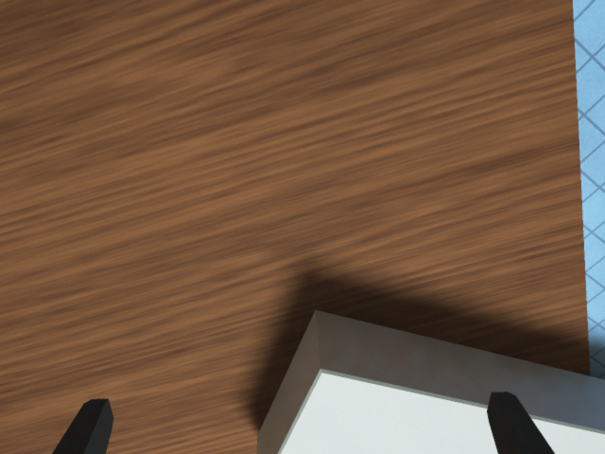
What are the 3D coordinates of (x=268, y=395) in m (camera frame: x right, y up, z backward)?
(-0.013, -0.065, -0.223)

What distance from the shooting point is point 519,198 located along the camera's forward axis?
179 millimetres

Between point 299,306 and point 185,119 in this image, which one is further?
point 299,306

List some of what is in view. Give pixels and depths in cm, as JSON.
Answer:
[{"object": "box", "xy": [418, 396], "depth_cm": 18.4}]

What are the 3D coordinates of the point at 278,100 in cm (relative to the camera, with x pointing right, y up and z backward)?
(-0.7, 3.5, -15.9)

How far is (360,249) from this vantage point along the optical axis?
187 mm

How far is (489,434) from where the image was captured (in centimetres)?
19.5

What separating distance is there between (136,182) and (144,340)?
6.4 centimetres

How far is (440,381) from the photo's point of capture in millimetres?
190

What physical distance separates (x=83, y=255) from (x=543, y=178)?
146mm

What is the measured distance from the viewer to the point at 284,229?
0.182 metres

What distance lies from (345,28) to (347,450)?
13.7 centimetres

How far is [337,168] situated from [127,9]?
71 mm

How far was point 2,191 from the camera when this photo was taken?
171 millimetres

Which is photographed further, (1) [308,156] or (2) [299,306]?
(2) [299,306]

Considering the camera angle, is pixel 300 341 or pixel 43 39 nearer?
pixel 43 39

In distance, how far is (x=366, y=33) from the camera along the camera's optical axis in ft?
0.492

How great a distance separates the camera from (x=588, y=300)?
0.204 meters
